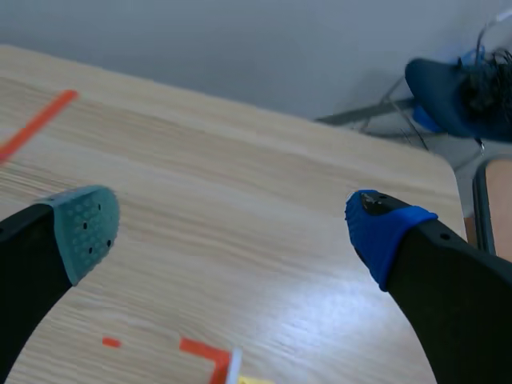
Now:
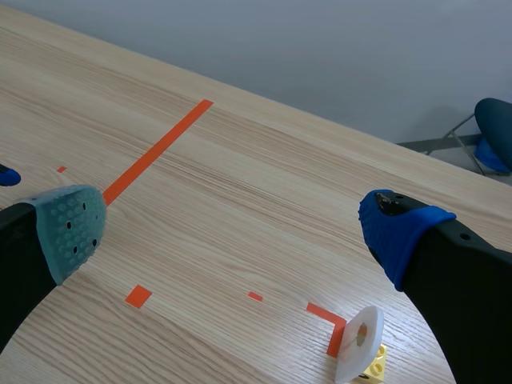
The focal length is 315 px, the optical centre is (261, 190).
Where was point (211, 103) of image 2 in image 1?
[76, 94]
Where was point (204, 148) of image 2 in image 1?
[59, 151]
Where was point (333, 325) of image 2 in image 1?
[212, 363]
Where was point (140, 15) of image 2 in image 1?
out of view
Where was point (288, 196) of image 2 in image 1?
[165, 200]
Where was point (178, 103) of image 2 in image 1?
[30, 97]
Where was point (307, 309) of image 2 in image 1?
[180, 347]
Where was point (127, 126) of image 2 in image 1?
out of view
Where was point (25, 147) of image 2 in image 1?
out of view
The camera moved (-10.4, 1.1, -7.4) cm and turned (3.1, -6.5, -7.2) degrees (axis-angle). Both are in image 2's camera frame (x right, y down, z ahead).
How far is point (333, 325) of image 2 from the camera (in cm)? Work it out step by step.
Same point in image 1: (212, 363)
Lens distortion: small
With the camera's turn undone = (212, 363) rotated by (-3.1, 6.5, 7.2) degrees = (224, 377)
Shift in x = 224 - 333 = -109 px
Pixels from centre = 224 - 261 = -37 px
Depth = (focal length · move right - pixels from centre · move ahead) / shift = (315 · (-10.4) - (-37) · (-7.4)) / (-109) = (-3276 - 273.8) / (-109) = -3549.8 / (-109) = 32.6 cm
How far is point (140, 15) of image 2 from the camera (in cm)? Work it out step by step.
Same point in image 1: out of view, so can't triangulate
Depth ≈ 83.1 cm
